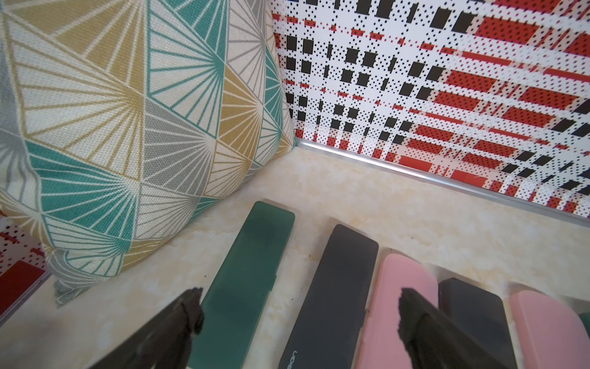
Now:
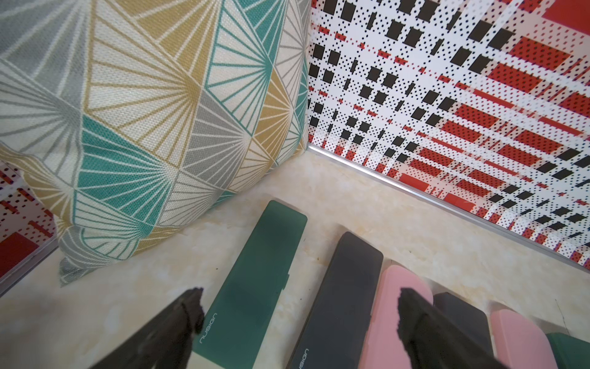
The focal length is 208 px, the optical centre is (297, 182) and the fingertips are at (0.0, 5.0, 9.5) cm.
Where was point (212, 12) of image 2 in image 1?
[138, 17]
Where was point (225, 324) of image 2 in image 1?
[212, 331]
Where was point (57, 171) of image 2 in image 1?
[20, 199]
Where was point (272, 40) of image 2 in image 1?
[217, 36]
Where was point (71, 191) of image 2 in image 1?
[39, 216]
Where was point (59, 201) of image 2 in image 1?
[33, 227]
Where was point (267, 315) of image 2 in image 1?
[254, 318]
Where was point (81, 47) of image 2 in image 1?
[4, 74]
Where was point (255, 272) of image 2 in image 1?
[240, 276]
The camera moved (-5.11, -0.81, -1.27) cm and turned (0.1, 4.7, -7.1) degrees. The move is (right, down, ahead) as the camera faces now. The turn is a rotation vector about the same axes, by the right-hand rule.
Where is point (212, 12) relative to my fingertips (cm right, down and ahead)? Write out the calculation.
Match in image 1: (138, 17)
Lens distortion: small
With the camera's turn undone = (138, 17) rotated by (-0.1, -4.7, 7.1) degrees = (133, -14)
Shift in x = 133 - 212 = -79 px
Pixels from centre = 133 - 297 = -164 px
Depth = (focal length * move right - pixels from centre * move ahead) / shift = (208 * (-5.11) - (-164) * (-1.27)) / (-79) = (-1062.88 - 208.28) / (-79) = -1271.16 / (-79) = 16.1 cm
Right of the camera: about -6.6 cm
Down from the camera: about -12.4 cm
Offset = (right, down, depth) - fingertips = (-6.6, -12.4, 16.1) - (0.0, 5.0, 9.5) = (-6.6, -17.4, 6.6) cm
Between the fingers? no
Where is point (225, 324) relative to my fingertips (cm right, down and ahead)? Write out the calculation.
Match in image 1: (212, 331)
Lens distortion: small
With the camera's turn undone = (212, 331) rotated by (-0.1, -4.7, 7.1) degrees = (172, 325)
Shift in x = 172 - 225 = -53 px
Pixels from centre = 172 - 297 = -125 px
Depth = (focal length * move right - pixels from centre * move ahead) / shift = (208 * (-5.11) - (-125) * (-1.27)) / (-53) = (-1062.88 - 158.75) / (-53) = -1221.63 / (-53) = 23.0 cm
Right of the camera: about -8.1 cm
Down from the camera: about 14.8 cm
Offset = (right, down, depth) - fingertips = (-8.1, 14.8, 23.0) - (0.0, 5.0, 9.5) = (-8.1, 9.8, 13.5) cm
Between the fingers? no
